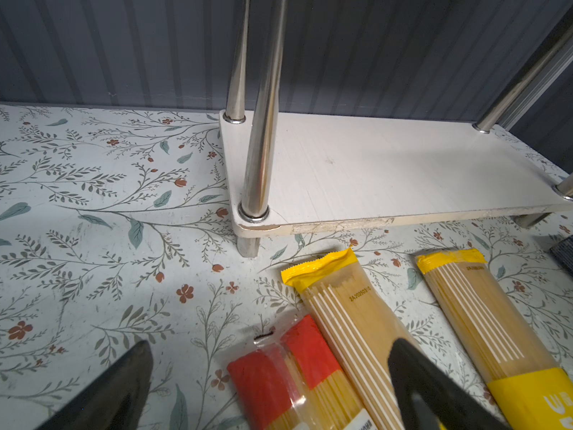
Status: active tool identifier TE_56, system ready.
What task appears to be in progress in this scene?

Picking up or arranging packaged food

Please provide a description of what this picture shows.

Several clear packages with red or yellow ends, apparently containing pasta, lie on a floral-patterned surface in front of a low white shelf with metallic posts.

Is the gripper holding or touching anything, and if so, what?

The gripper does not appear to be holding anything.

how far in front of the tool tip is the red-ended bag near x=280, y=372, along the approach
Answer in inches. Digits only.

2.0

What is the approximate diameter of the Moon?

About 3,475 kilometres

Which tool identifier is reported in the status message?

TE_56

